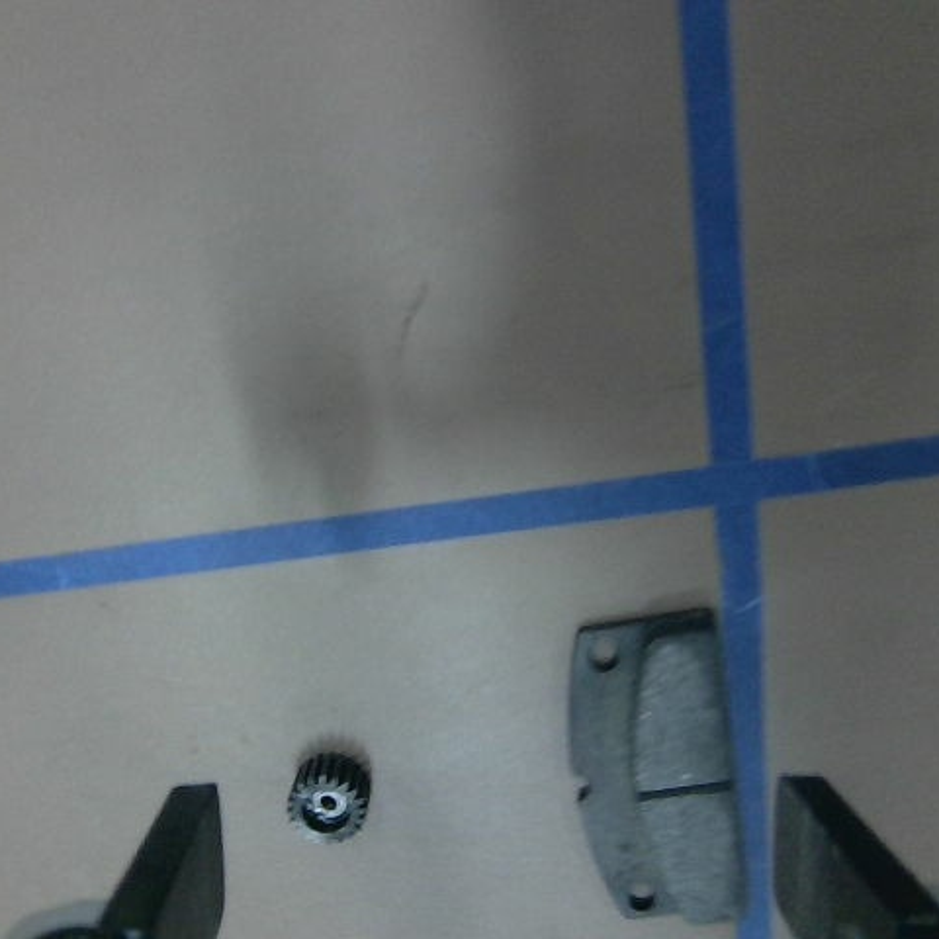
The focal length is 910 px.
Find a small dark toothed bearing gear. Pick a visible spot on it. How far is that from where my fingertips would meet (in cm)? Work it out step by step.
Where the fingertips would meet: at (492, 798), depth ≈ 16.0 cm
Small dark toothed bearing gear: at (327, 803), depth ≈ 24.3 cm
Forward = object depth − fingertip depth = 24.3 − 16.0 = 8.3 cm
Right of the fingertips ≈ -3.8 cm
Down from the fingertips ≈ 3.1 cm
Straight-line distance = √(forward² + right² + down²) = √(8.3² + (-3.8)² + 3.1²) = 9.6 cm
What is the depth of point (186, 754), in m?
0.25
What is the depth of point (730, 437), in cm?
21.3
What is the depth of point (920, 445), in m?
0.21
